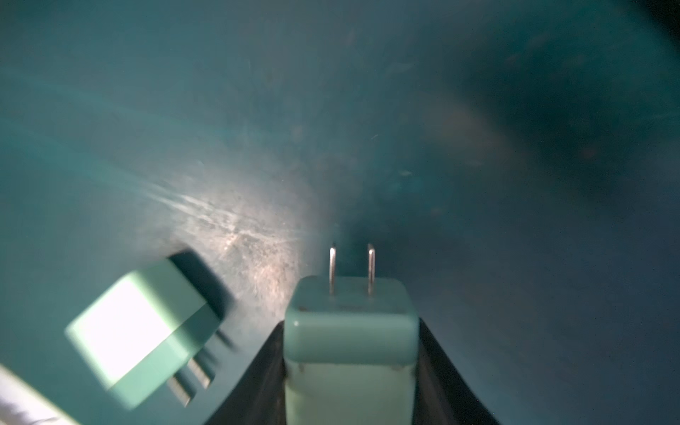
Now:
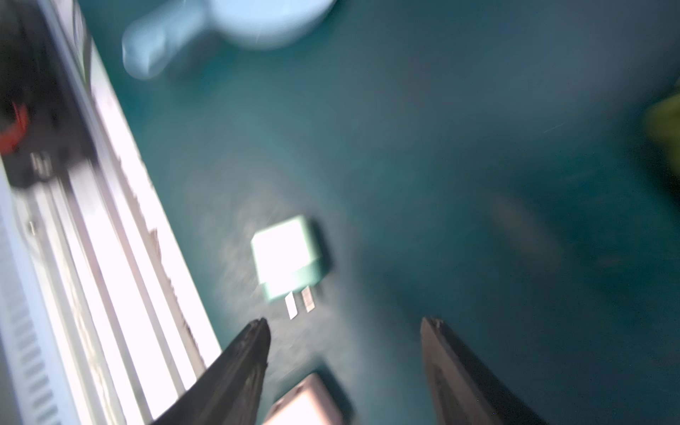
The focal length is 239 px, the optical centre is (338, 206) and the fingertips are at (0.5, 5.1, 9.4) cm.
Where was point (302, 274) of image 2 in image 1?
[172, 349]
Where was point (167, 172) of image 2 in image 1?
out of view
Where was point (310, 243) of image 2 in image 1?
[169, 299]
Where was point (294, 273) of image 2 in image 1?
[153, 358]
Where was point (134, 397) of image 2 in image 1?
out of view
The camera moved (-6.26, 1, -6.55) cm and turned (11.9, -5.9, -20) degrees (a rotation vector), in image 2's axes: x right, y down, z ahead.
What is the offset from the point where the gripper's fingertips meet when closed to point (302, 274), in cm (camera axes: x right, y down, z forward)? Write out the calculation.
Match in image 1: (172, 349)
Lens distortion: small
Corrected for the turn = (172, 349) rotated by (-11.9, 5.9, 20) degrees = (140, 341)
Parallax in x = 140 − 302 = -162 px
Pixels from centre = 140 − 338 = -198 px
Depth = (focal length × move right − pixels from centre × move ahead) ÷ parallax = (239 × (-6.26) − (-198) × (-6.55)) ÷ (-162) = (-1496.14 − 1296.9) ÷ (-162) = -2793.04 ÷ (-162) = 17.2 cm
Right of the camera ≈ -2.6 cm
Down from the camera ≈ 4.6 cm
Offset = (right, down, depth) − fingertips = (-2.6, 4.6, 17.2) − (0.5, 5.1, 9.4) = (-3.1, -0.5, 7.8) cm
Between the fingers? no
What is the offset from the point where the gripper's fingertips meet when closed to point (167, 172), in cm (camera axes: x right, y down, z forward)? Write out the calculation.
Match in image 1: out of view, so can't triangulate
Depth ≈ 21.8 cm
Right of the camera ≈ -15.7 cm
Down from the camera ≈ -2.8 cm
Offset = (right, down, depth) − fingertips = (-15.7, -2.8, 21.8) − (0.5, 5.1, 9.4) = (-16.2, -7.9, 12.4) cm
Between the fingers? no
